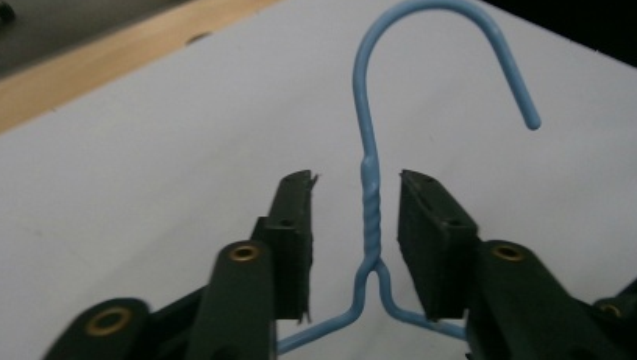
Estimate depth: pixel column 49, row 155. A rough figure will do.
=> 0.24 meters
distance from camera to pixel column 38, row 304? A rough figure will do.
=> 0.19 meters
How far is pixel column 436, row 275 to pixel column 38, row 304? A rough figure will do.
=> 0.21 meters
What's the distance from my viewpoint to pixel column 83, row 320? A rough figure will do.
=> 0.06 meters
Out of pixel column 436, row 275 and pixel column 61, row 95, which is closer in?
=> Pixel column 436, row 275
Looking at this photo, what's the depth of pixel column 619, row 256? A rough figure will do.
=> 0.21 meters
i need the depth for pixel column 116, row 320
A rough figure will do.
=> 0.06 meters
